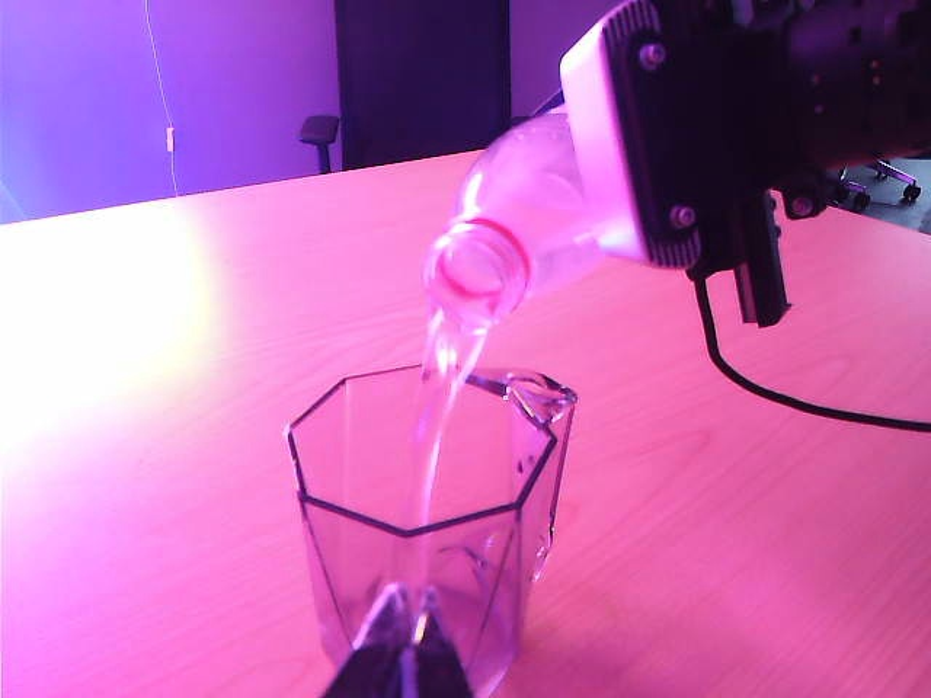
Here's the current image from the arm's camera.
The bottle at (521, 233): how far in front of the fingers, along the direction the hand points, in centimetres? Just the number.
14.2
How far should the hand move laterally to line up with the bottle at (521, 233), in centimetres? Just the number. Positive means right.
2.2
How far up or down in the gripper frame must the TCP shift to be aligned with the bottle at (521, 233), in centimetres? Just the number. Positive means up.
0.9
